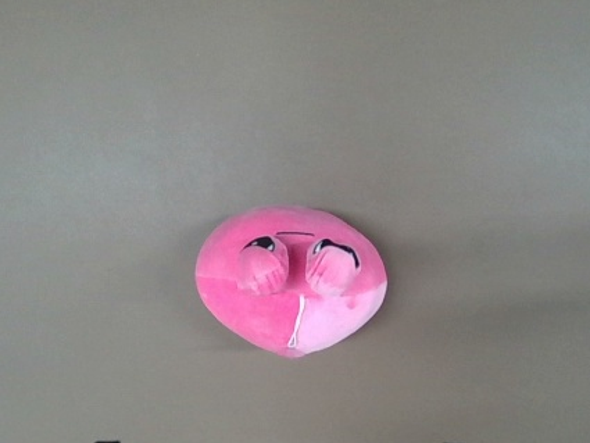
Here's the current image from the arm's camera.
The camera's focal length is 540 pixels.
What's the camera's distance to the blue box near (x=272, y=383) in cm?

I can't see the blue box here.

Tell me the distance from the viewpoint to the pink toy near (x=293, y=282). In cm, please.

Somewhere near 47.1 centimetres.

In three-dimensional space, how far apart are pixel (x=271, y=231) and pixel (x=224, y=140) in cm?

roughly 16.1 centimetres

